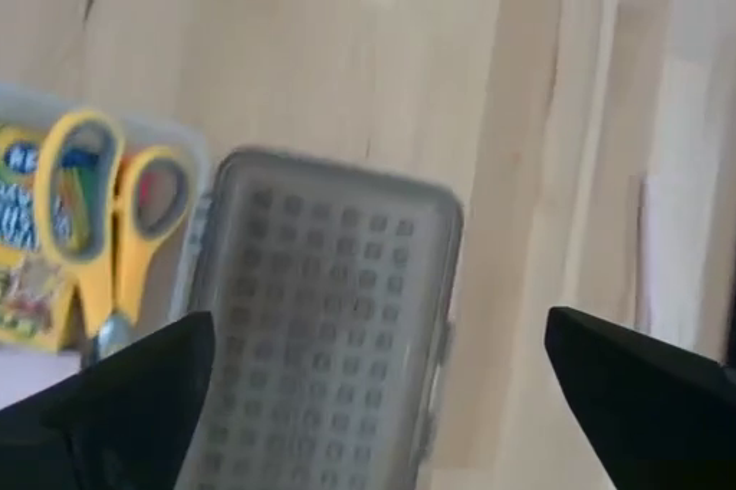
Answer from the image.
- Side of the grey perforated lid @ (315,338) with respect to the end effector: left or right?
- Left.
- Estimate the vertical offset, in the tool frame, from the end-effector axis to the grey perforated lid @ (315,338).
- Down by 8.3 cm.
